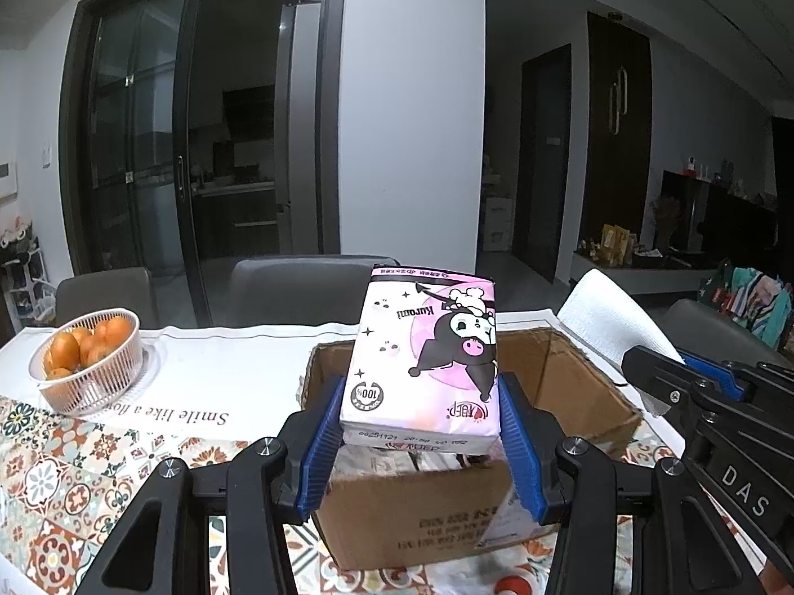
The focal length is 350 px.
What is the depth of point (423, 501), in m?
0.18
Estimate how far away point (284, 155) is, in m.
1.43
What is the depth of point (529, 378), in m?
0.34
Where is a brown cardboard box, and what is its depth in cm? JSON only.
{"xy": [419, 518], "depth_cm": 18.9}
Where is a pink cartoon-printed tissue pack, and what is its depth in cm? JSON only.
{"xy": [422, 368], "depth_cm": 11.1}
